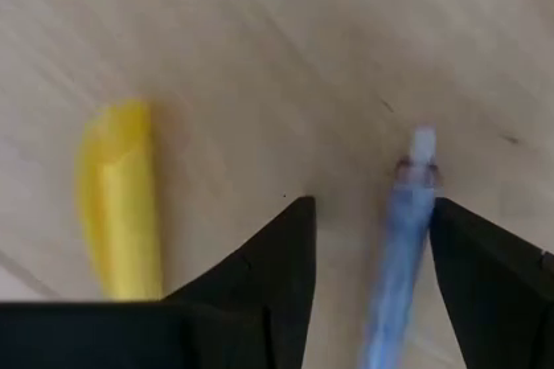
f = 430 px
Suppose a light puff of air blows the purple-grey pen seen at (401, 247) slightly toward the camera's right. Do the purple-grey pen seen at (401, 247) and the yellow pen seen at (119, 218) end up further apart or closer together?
further apart
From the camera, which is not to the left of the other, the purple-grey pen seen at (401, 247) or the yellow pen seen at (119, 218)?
the purple-grey pen
